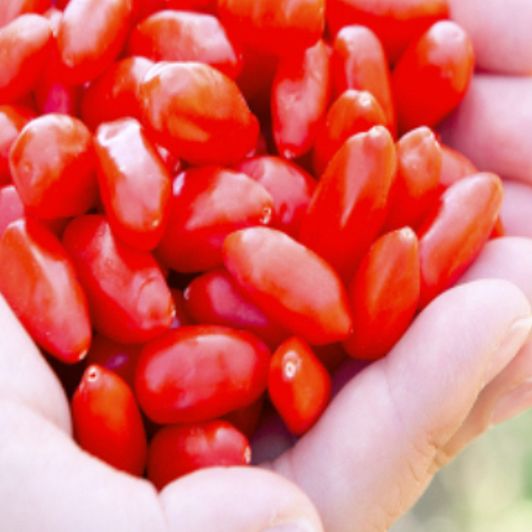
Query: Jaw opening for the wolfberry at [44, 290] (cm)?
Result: about 1.0 centimetres
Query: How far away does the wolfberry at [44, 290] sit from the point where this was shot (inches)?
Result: about 11.6 inches
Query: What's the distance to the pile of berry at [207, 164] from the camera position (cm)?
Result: about 31.8 centimetres
